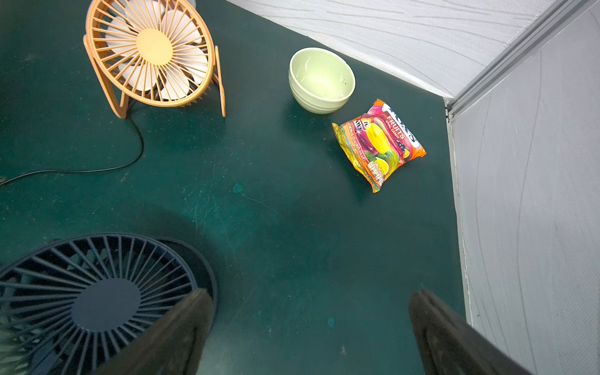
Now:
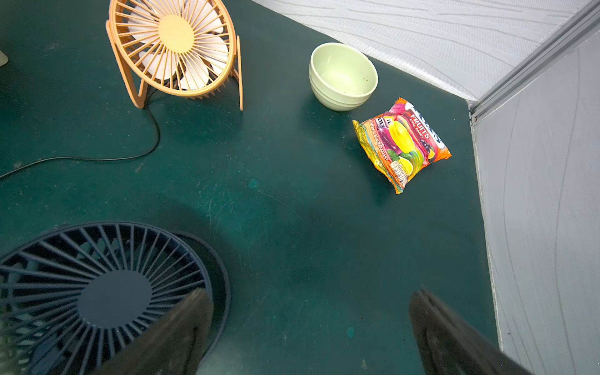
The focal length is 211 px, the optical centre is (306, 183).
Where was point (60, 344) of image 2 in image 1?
[57, 348]
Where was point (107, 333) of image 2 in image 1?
[101, 336]
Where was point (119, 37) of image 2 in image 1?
[98, 52]
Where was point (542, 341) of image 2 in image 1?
[506, 320]
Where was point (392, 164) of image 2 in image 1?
[369, 164]
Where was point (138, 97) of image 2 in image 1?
[119, 107]
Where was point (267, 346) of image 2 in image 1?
[253, 339]
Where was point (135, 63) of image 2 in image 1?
[115, 76]
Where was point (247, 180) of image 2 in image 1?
[231, 184]
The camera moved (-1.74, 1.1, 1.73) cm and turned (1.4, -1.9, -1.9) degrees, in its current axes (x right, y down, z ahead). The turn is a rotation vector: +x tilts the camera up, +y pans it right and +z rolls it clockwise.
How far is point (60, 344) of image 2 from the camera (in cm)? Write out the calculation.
Same point in image 1: (57, 348)
Lens distortion: small, but non-square pixels can throw off triangulation
Estimated depth: about 12.4 cm
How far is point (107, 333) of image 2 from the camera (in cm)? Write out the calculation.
Same point in image 1: (101, 336)
Lens distortion: small, but non-square pixels can throw off triangulation
Estimated depth: about 13.1 cm
